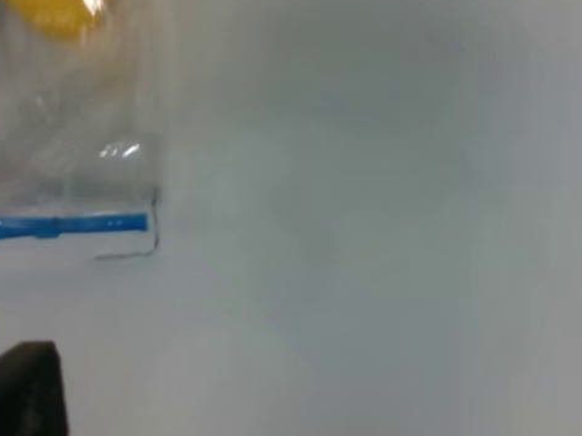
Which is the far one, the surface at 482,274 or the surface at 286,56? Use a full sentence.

Seen from the camera, of the surface at 482,274 and the surface at 286,56 the further one is the surface at 286,56.

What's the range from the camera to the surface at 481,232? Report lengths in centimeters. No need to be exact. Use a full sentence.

The surface at 481,232 is at a depth of 39 centimeters.

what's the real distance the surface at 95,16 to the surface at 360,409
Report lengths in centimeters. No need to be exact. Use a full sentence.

The 3D distance between the surface at 95,16 and the surface at 360,409 comes to 28 centimeters.

